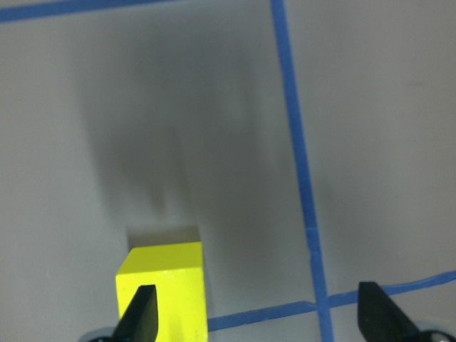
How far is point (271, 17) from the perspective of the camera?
23.0 centimetres

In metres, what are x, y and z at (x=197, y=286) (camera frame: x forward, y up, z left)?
(0.191, -0.066, 0.019)

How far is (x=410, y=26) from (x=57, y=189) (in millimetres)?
277

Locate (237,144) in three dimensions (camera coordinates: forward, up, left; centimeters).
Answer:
(23.5, 2.0, -0.6)

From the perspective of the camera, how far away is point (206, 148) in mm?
234

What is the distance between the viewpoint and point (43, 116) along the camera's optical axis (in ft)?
0.73

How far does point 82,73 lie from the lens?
0.728 ft

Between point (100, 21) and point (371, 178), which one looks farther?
point (371, 178)

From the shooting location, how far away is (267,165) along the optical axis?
9.40 inches

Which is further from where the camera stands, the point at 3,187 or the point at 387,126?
the point at 387,126

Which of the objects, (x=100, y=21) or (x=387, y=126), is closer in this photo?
(x=100, y=21)

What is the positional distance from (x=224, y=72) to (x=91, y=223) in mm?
140

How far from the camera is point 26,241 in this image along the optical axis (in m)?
0.23

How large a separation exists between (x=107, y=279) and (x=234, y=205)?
4.11 inches

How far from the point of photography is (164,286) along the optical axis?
0.19m

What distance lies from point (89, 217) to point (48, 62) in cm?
10.8

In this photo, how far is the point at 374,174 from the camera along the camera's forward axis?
247mm
